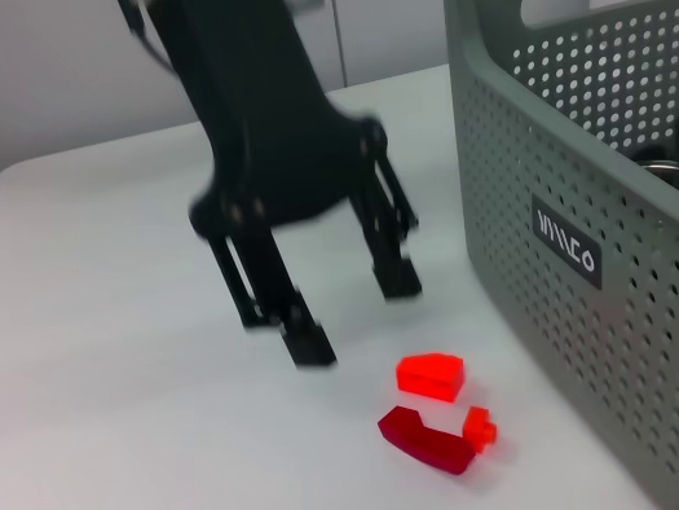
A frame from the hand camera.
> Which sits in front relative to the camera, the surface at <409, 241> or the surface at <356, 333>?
surface at <356, 333>
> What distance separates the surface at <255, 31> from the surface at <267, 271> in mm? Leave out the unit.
109
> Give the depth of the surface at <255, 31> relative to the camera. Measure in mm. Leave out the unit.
323
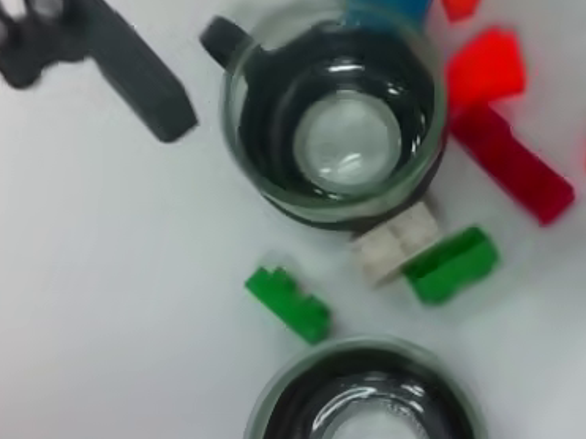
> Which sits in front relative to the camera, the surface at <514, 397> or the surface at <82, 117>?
surface at <514, 397>
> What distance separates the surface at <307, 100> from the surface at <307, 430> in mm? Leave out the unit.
120
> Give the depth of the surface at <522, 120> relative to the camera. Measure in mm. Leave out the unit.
347
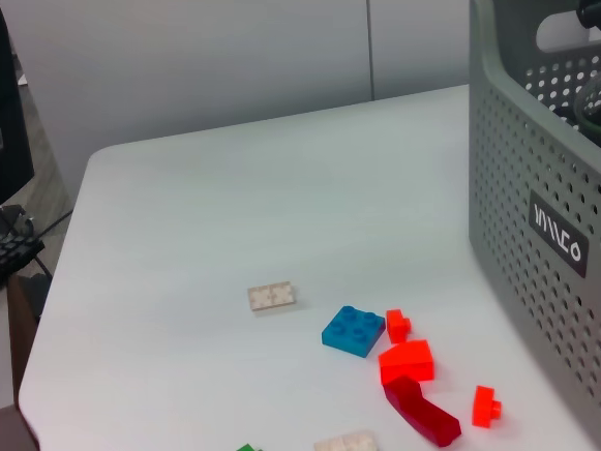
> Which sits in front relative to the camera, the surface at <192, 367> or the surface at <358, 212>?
surface at <192, 367>
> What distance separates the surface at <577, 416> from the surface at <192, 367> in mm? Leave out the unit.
230
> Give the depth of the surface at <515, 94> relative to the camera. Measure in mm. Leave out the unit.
316
